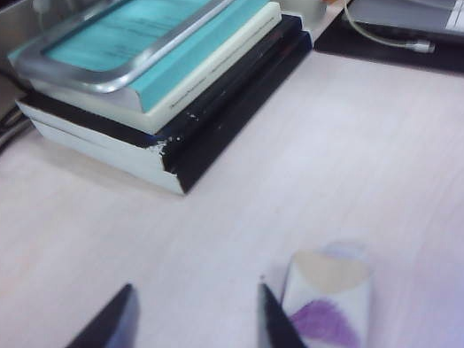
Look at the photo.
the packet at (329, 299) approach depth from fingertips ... 10.5 centimeters
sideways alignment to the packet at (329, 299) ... right: 6.7 centimeters
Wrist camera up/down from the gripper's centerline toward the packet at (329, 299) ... down
